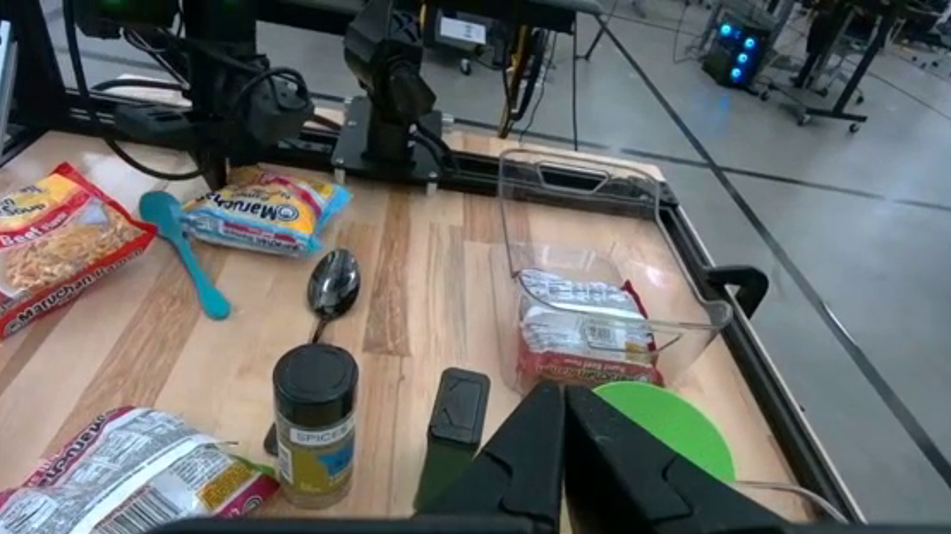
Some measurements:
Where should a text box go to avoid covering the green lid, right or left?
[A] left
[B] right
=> A
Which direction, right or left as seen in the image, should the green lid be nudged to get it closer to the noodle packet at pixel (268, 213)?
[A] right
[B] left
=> B
